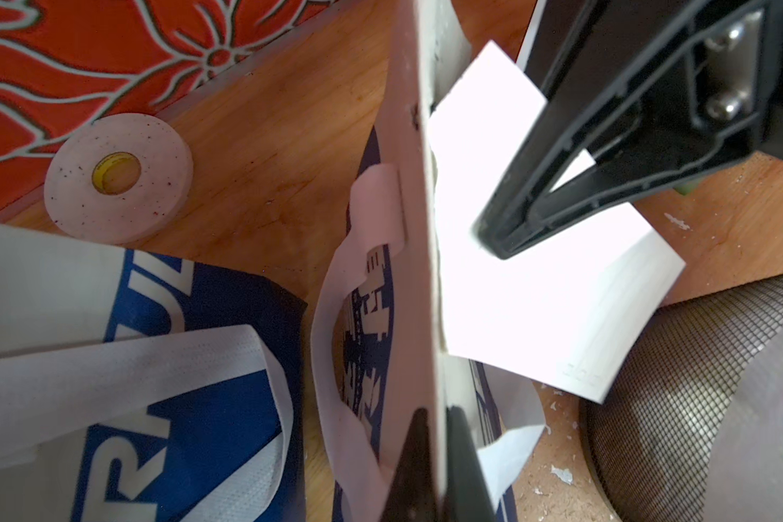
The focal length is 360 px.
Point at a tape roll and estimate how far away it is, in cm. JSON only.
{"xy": [107, 203], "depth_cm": 32.5}
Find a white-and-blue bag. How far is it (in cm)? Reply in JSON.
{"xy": [110, 374], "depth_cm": 12.8}
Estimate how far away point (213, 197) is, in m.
0.344
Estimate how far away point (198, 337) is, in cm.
16.1
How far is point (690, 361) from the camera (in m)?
0.205
